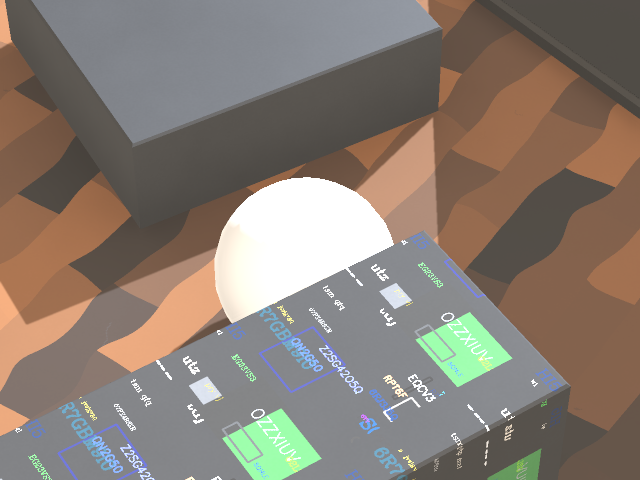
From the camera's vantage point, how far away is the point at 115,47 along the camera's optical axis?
0.660 meters

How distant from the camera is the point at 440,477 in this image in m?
0.481

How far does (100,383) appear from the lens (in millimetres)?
612

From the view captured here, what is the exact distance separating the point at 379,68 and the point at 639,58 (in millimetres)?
102

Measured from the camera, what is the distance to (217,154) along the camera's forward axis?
0.651 m

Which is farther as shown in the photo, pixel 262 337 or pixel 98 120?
pixel 98 120

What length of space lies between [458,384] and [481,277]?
15.6 centimetres

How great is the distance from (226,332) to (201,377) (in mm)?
16

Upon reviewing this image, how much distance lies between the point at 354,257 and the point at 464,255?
7.6 cm

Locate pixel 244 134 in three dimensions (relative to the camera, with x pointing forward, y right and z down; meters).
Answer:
(0.651, -0.025, -0.035)

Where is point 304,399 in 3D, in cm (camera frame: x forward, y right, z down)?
(48.6, -0.4, 4.0)

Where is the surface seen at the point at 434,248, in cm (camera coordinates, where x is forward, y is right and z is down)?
(52.0, 3.0, 0.2)

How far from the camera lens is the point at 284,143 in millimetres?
664

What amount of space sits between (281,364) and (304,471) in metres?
0.034

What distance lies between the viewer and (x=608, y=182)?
671 millimetres

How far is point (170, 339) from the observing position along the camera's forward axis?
0.624 meters

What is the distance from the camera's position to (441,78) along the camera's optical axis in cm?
70.7

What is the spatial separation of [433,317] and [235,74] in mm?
174

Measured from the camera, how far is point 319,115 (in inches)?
26.14

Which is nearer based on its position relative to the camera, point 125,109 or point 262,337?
point 262,337

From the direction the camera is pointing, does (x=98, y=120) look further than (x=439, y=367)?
Yes
